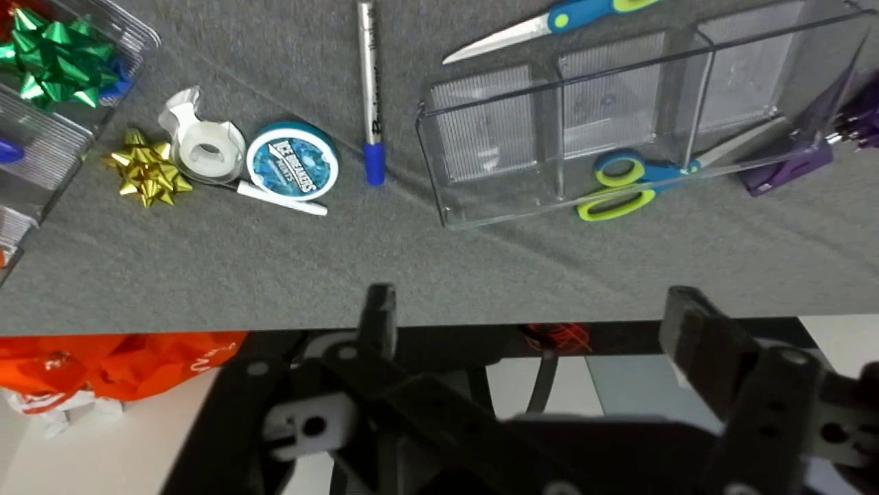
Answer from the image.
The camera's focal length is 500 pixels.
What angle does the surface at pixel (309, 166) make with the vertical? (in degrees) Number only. 89
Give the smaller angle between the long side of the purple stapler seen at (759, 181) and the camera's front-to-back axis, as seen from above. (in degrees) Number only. 60
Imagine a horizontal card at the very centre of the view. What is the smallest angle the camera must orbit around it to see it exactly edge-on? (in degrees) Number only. 42
